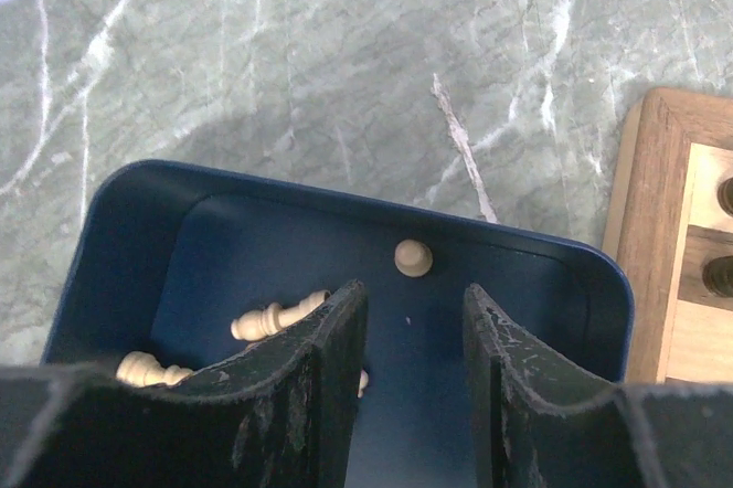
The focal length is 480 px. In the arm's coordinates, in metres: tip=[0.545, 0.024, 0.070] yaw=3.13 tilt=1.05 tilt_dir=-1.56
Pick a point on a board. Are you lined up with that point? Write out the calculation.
Board: pixel (699, 138)
Where the gripper would land if lowered straight down: (425, 301)
Error right in the picture: about 0.109 m
Error up in the picture: about 0.064 m
Picture right, in the arm's axes = (cos(yaw), sin(yaw)) = (cos(3.13), sin(3.13)) = (-1.000, 0.012)
Picture up, in the arm's axes = (-sin(yaw), cos(yaw)) = (-0.012, -1.000)
Move = error right * picture right + error up * picture up = 0.109 * (-1.000, 0.012) + 0.064 * (-0.012, -1.000) = (-0.110, -0.063) m
Goal = tip + move = (0.545, 0.024) + (-0.110, -0.063) = (0.435, -0.039) m
Length of the move = sqrt((-0.110)^2 + (-0.063)^2) = 0.127 m
Lined up (within 0.02 m)? 0.127 >= 0.02, so no
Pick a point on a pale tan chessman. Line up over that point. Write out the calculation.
Pale tan chessman: pixel (140, 372)
Where the gripper would land if lowered straight down: (425, 301)
Error right in the picture: about -0.115 m
Error up in the picture: about -0.030 m
Picture right, in the arm's axes = (cos(yaw), sin(yaw)) = (cos(3.13), sin(3.13)) = (-1.000, 0.012)
Picture up, in the arm's axes = (-sin(yaw), cos(yaw)) = (-0.012, -1.000)
Move = error right * picture right + error up * picture up = -0.115 * (-1.000, 0.012) + (-0.030) * (-0.012, -1.000) = (0.115, 0.029) m
Goal = tip + move = (0.545, 0.024) + (0.115, 0.029) = (0.660, 0.053) m
Length of the move = sqrt(0.115^2 + 0.029^2) = 0.119 m
Already lined up (within 0.02 m)? 0.119 >= 0.02, so no
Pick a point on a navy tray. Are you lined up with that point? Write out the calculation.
Navy tray: pixel (209, 243)
Where the gripper would land if lowered straight down: (425, 301)
Error right in the picture: about -0.097 m
Error up in the picture: about 0.025 m
Picture right, in the arm's axes = (cos(yaw), sin(yaw)) = (cos(3.13), sin(3.13)) = (-1.000, 0.012)
Picture up, in the arm's axes = (-sin(yaw), cos(yaw)) = (-0.012, -1.000)
Move = error right * picture right + error up * picture up = -0.097 * (-1.000, 0.012) + 0.025 * (-0.012, -1.000) = (0.097, -0.026) m
Goal = tip + move = (0.545, 0.024) + (0.097, -0.026) = (0.642, -0.002) m
Length of the move = sqrt(0.097^2 + (-0.026)^2) = 0.100 m
Lined up (within 0.02 m)? 0.100 >= 0.02, so no
